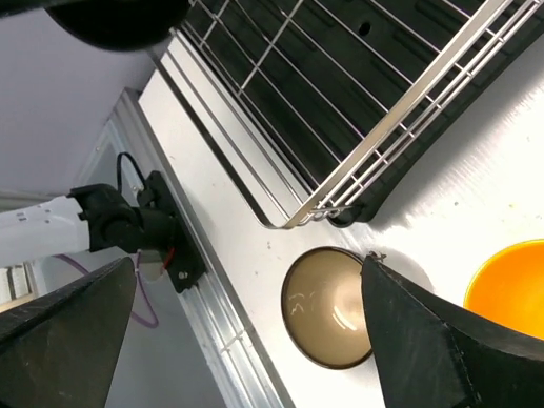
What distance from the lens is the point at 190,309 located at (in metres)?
0.597

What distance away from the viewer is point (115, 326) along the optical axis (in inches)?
4.98

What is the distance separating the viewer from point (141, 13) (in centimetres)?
29.3

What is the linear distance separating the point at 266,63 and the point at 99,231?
290 millimetres

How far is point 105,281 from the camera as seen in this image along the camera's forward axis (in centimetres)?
11.9

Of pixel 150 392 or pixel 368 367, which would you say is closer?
pixel 368 367

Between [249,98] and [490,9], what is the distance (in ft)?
0.927

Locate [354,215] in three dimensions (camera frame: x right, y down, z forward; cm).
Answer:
(7.6, 1.1, 38.7)

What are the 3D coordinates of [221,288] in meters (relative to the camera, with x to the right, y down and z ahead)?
(-0.069, 0.115, 0.557)

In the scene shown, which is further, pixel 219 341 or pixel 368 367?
pixel 219 341

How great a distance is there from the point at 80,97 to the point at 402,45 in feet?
1.874

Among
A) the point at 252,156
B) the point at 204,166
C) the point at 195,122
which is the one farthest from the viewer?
the point at 204,166

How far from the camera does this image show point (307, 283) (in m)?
0.421

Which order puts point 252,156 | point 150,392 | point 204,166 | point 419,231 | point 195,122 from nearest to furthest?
point 419,231 → point 195,122 → point 252,156 → point 204,166 → point 150,392

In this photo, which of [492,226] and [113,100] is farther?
[113,100]

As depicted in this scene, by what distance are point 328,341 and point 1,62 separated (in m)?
0.616

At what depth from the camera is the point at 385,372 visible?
0.384 ft

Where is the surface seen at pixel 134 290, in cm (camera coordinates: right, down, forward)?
(-5.0, 3.2, 14.8)

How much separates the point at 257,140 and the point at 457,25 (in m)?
0.258

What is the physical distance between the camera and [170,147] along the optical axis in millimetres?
662

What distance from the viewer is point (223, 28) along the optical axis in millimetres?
505

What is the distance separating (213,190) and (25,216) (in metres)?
0.237

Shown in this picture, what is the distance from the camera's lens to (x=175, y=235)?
2.021 ft
